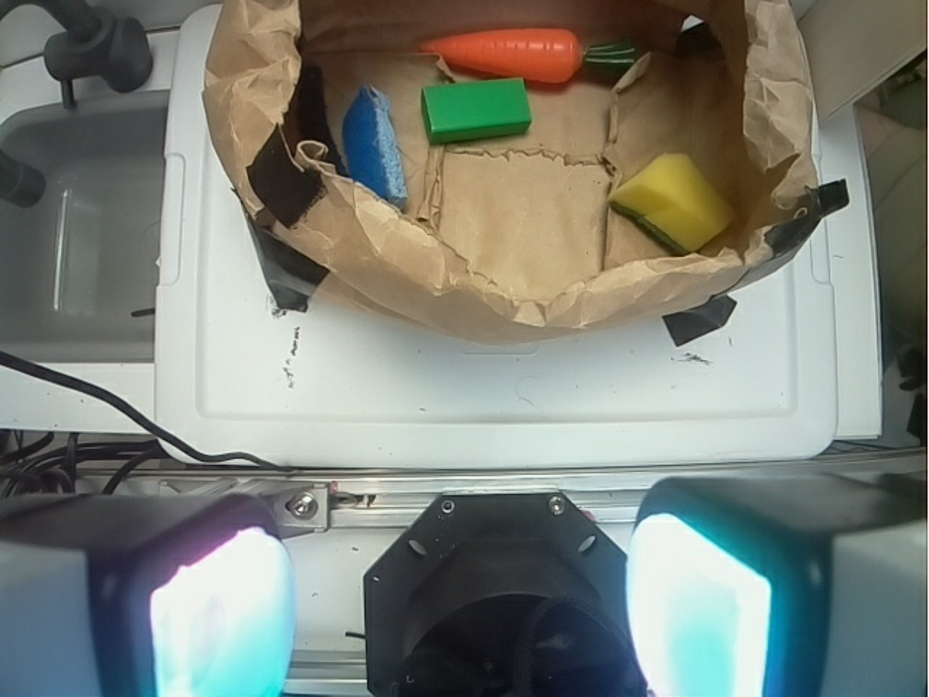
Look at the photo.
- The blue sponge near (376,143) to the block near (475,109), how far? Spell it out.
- six centimetres
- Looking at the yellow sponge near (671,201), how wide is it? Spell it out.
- four centimetres
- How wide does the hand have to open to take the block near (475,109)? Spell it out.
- three centimetres
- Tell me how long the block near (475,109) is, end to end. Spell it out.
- six centimetres
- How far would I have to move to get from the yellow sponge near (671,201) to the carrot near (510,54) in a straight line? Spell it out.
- thirteen centimetres
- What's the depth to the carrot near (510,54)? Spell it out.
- twenty-seven centimetres
